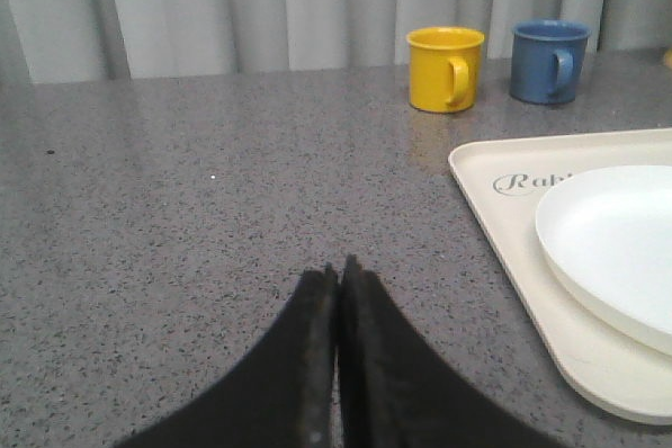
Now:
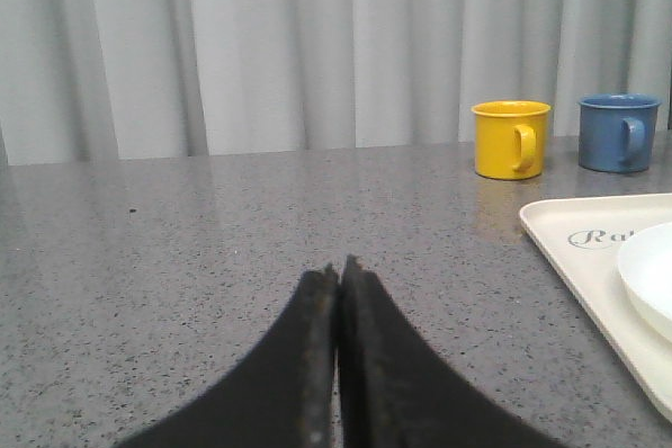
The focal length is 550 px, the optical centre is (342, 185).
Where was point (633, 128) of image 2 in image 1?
[562, 62]
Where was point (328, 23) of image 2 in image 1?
out of view
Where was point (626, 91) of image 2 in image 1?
[559, 15]
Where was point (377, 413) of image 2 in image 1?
on the gripper
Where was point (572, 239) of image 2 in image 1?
[497, 184]
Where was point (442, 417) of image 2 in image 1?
on the gripper
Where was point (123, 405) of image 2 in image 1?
[54, 389]
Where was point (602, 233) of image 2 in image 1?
[525, 177]
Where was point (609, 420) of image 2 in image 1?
[518, 382]
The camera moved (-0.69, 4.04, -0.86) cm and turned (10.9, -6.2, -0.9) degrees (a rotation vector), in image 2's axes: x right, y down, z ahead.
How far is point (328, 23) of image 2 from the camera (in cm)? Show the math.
Match in image 1: out of view, so can't triangulate
Depth by eye ~ 69.1 cm
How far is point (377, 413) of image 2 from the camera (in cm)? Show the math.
Match in image 1: it moves with the camera, so can't triangulate
Depth by eye ~ 7.1 cm
